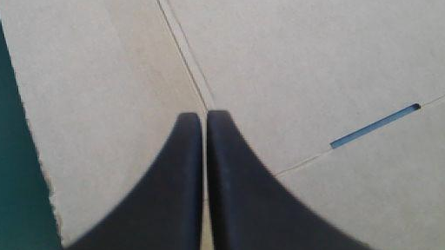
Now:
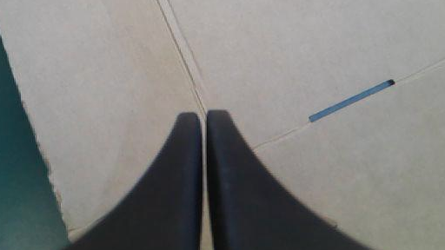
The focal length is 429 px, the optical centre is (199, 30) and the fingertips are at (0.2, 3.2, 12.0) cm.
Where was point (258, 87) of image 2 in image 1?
[275, 112]
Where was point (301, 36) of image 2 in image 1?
[317, 60]
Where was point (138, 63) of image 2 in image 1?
[148, 85]
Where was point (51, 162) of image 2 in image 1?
[53, 183]
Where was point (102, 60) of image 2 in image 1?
[112, 81]
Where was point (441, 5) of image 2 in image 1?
out of view
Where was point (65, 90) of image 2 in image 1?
[72, 109]
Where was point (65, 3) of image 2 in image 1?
[76, 26]
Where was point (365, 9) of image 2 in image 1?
[383, 33]
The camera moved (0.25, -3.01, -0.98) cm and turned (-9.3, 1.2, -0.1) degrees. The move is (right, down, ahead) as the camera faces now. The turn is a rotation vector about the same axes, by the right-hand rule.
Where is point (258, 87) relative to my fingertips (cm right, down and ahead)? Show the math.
Match in image 1: (275, 112)
Lens distortion: small
Without the rotation = (275, 112) rotated by (9.3, -1.2, 0.1) degrees = (264, 41)
Shift in y = 41 - 87 = -46 px
Pixels from centre = 41 - 30 = 11 px
Depth = (focal length × move down - pixels from centre × move ahead) / shift = (429 × (-3.01) - 11 × (-0.98)) / (-46) = (-1291.29 - (-10.78)) / (-46) = -1280.51 / (-46) = 27.8 cm
Right of the camera = (x - centre x) × depth / focal length = (258 - 199) × 27.8 / 429 = 3.8 cm
Down from the camera = (y - centre y) × depth / focal length = (87 - 30) × 27.8 / 429 = 3.7 cm
From the fingertips = (right, down, depth) - fingertips = (3.8, 3.7, 27.8) - (0.2, 3.2, 12.0) = (3.6, 0.5, 15.8) cm
Between the fingers? no
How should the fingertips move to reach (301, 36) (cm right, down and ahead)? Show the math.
Match in image 1: (317, 60)
Lens distortion: small
Without the rotation = (317, 60) rotated by (9.3, -1.2, 0.1) degrees = (308, -10)
Shift in y = -10 - 36 = -46 px
Pixels from centre = -10 - 30 = -40 px
Depth = (focal length × move down - pixels from centre × move ahead) / shift = (429 × (-3.01) - (-40) × (-0.98)) / (-46) = (-1291.29 - 39.2) / (-46) = -1330.49 / (-46) = 28.9 cm
Right of the camera = (x - centre x) × depth / focal length = (301 - 199) × 28.9 / 429 = 6.9 cm
Down from the camera = (y - centre y) × depth / focal length = (36 - 30) × 28.9 / 429 = 0.4 cm
From the fingertips = (right, down, depth) - fingertips = (6.9, 0.4, 28.9) - (0.2, 3.2, 12.0) = (6.7, -2.8, 16.9) cm
Between the fingers? no
